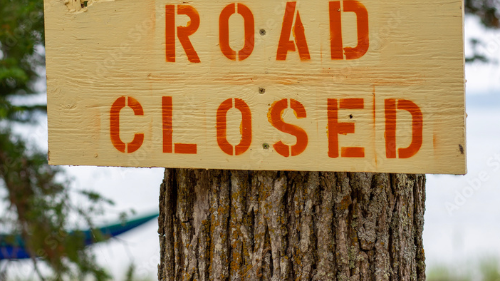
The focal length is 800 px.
Can you estimate how long the red stenciled letter seen at 337,30 is?
8.3 cm.
Depth reading at the red stenciled letter seen at 337,30?
112.3 cm.
check: width of the red stenciled letter seen at 337,30 < 2 cm? Reply YES or NO.
NO.
